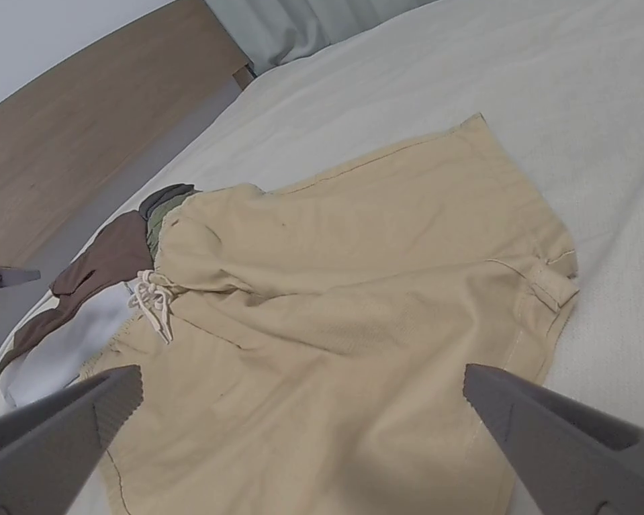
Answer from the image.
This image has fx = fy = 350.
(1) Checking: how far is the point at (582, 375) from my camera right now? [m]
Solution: 0.153 m
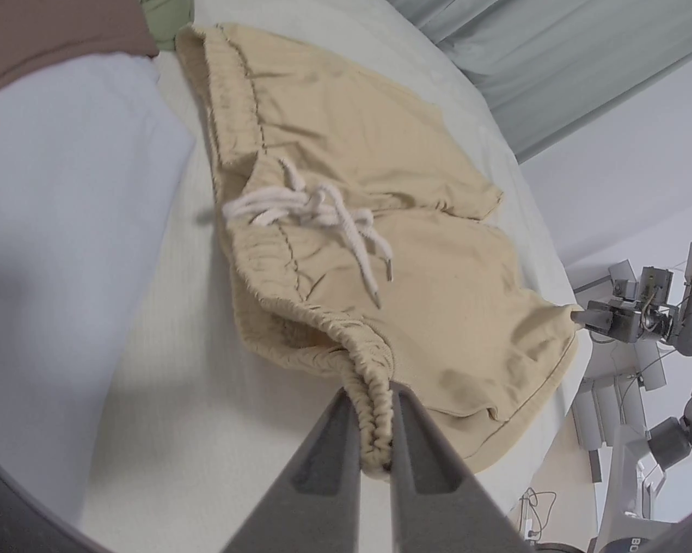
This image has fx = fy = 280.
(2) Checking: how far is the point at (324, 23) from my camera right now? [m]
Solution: 0.309 m
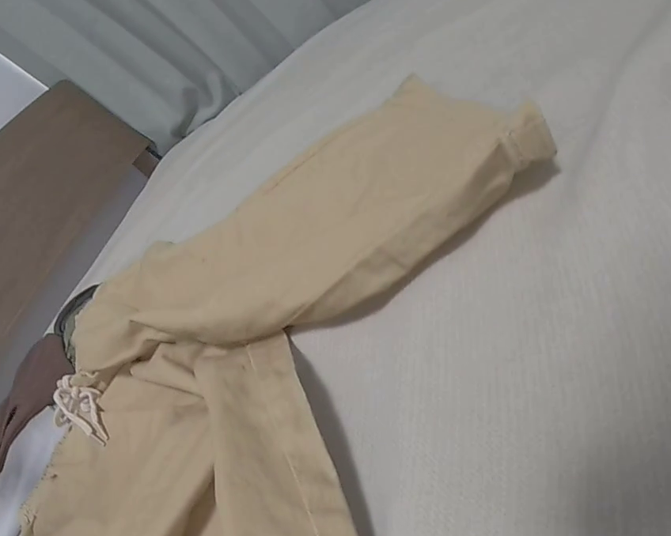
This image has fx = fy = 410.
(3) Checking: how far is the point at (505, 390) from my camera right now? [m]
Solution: 0.130 m
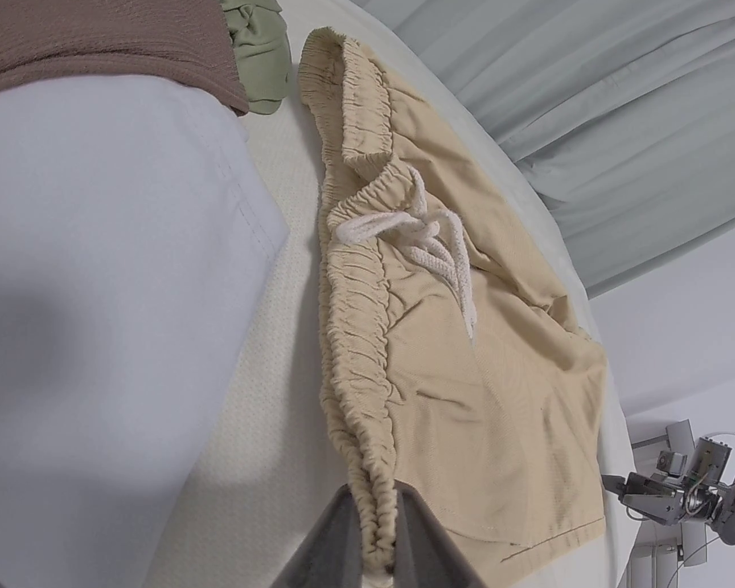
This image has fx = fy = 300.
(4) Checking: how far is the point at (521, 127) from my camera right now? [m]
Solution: 1.076 m
